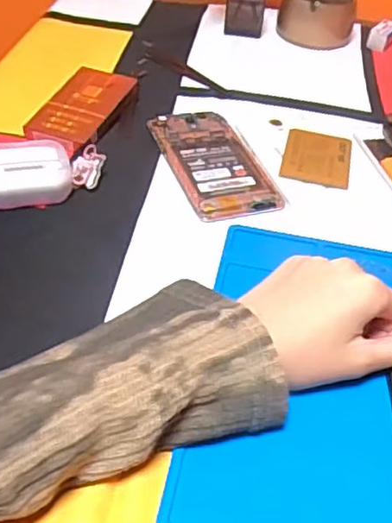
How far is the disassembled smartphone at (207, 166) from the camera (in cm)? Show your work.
Opposite edges: (147, 124), (284, 206)
Real size across the view ≈ 12.9 cm
Apparent size = √((284 − 147)² + (206 − 124)²) = 160 px
Focal length ≈ 620 px
Distance = focal length × real size ÷ apparent size = 620 × 12.9 ÷ 160 = 50.0 cm
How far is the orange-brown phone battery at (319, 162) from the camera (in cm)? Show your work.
Opposite edges: (283, 152), (350, 165)
Real size across the view ≈ 5.6 cm
Apparent size = √((350 − 283)² + (165 − 152)²) = 68 px
Distance = focal length × real size ÷ apparent size = 620 × 5.6 ÷ 68 = 51.1 cm
